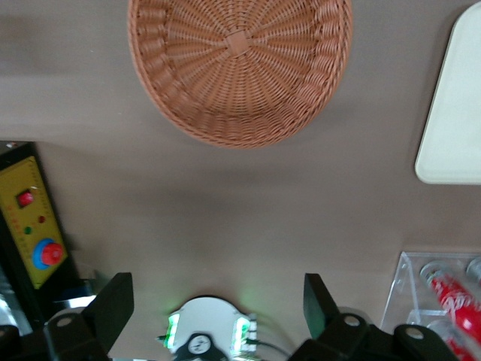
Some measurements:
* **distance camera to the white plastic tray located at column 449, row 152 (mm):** 482
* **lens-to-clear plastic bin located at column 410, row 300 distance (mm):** 635
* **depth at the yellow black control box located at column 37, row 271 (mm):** 527
